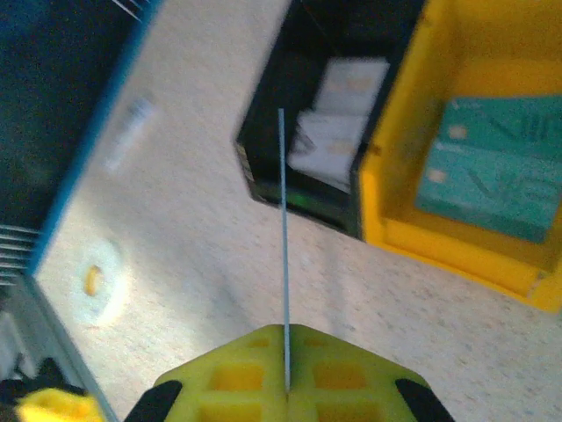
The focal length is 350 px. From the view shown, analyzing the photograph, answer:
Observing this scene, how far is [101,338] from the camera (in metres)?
0.458

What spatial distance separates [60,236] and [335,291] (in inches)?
20.13

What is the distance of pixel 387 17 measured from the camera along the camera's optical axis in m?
0.261

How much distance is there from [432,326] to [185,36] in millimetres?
493

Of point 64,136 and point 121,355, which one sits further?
point 64,136

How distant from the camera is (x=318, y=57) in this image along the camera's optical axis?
0.316 m

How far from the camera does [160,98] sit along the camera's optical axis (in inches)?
19.74

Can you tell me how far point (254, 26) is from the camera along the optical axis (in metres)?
0.422

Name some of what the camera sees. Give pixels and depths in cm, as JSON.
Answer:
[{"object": "teal card", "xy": [492, 180], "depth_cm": 23.4}, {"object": "yellow bin", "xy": [391, 206], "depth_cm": 24.6}, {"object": "black bin", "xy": [262, 188], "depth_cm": 30.5}]

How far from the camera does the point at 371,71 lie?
0.304m

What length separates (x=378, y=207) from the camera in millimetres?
229

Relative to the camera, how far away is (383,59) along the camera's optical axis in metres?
0.301

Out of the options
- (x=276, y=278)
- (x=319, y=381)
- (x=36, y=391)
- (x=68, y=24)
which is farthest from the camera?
(x=68, y=24)

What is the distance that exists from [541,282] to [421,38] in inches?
6.25

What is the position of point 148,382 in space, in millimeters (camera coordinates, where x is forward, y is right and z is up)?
(392, -153, -193)

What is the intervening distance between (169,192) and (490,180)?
0.355 metres

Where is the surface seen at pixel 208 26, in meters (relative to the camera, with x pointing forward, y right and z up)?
(0.474, -0.102, 0.260)

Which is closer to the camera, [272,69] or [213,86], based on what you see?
[272,69]
